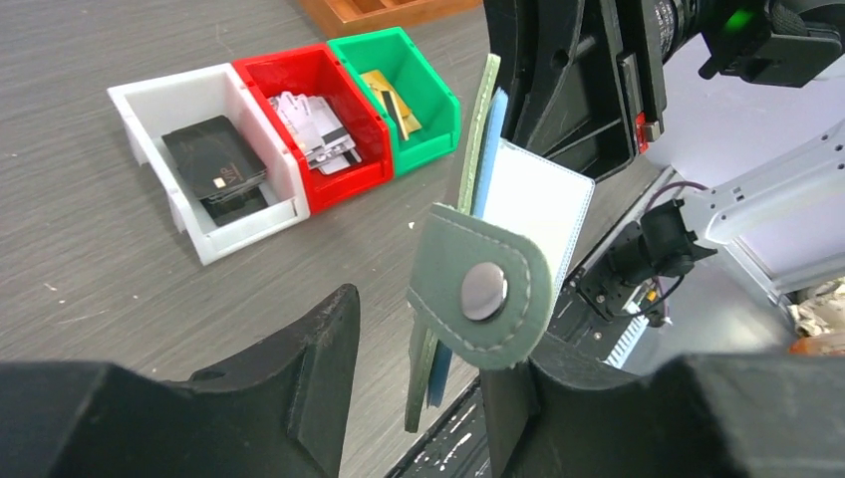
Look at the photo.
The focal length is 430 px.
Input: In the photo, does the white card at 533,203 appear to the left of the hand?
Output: no
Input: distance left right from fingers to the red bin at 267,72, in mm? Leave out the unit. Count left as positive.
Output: 176
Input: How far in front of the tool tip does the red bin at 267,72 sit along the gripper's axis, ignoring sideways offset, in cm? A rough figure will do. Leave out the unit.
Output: 39
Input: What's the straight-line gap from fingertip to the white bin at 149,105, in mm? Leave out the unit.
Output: 412
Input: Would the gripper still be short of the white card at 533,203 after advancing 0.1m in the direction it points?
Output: no
